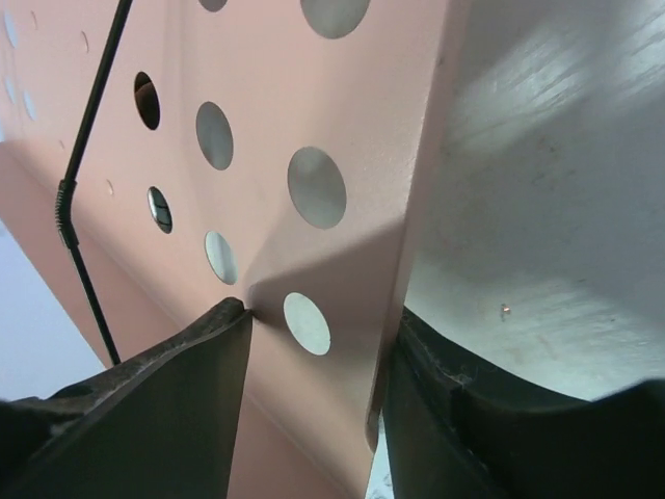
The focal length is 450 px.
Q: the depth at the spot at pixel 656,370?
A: Roughly 12.3 cm
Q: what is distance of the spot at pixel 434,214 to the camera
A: Roughly 16.0 cm
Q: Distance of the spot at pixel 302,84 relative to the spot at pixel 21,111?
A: Roughly 26.4 cm
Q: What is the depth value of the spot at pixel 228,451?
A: Roughly 11.5 cm
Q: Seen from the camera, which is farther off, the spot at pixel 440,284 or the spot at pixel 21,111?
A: The spot at pixel 21,111
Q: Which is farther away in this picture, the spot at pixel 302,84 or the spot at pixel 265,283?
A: The spot at pixel 265,283
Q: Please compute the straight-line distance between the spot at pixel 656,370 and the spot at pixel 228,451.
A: Roughly 11.6 cm
